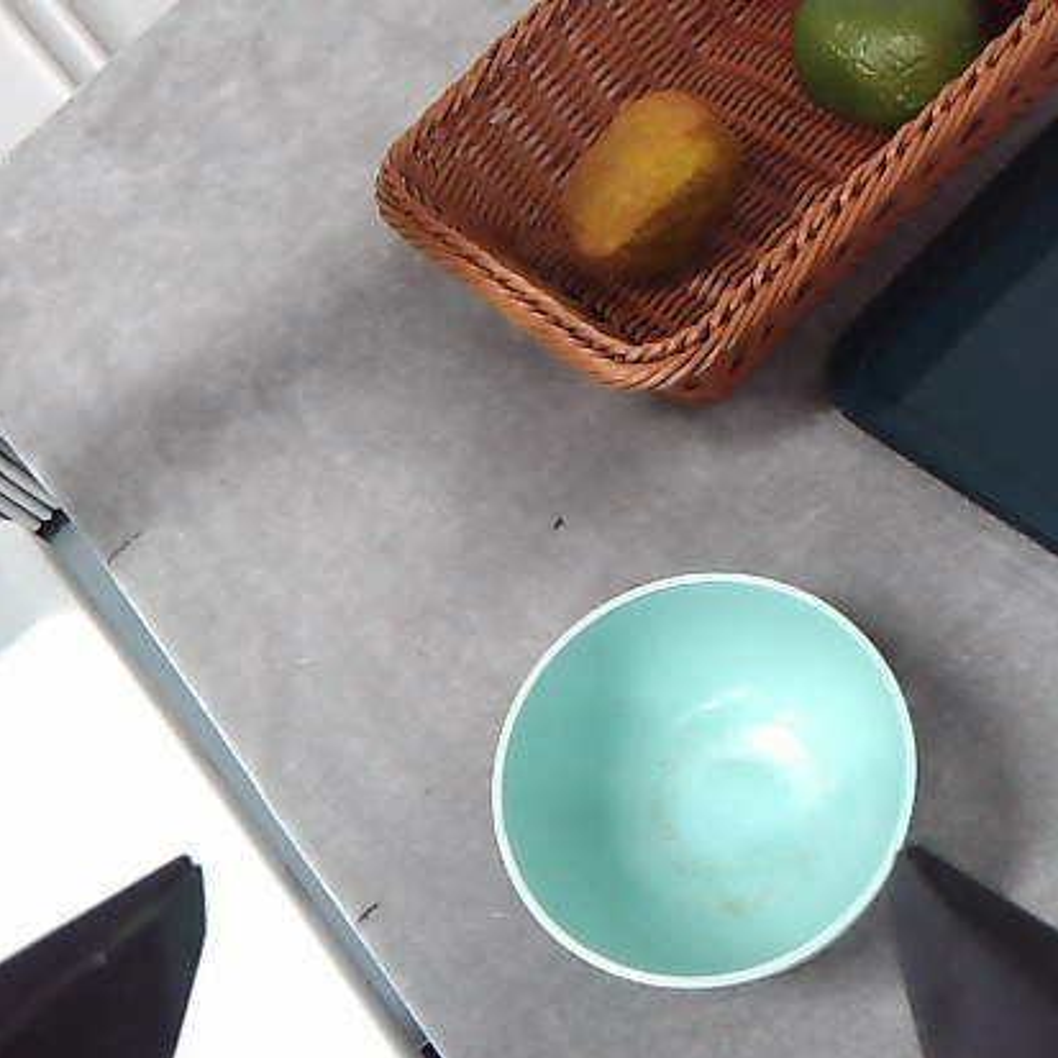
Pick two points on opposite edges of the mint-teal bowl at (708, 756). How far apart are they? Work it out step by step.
Real span ≈ 12.0 cm
Edge pixels: (495, 781), (913, 781)
Span in pixels = 913 − 495 = 418 px
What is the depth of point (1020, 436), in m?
0.384
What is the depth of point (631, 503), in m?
0.434
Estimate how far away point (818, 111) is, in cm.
47.0
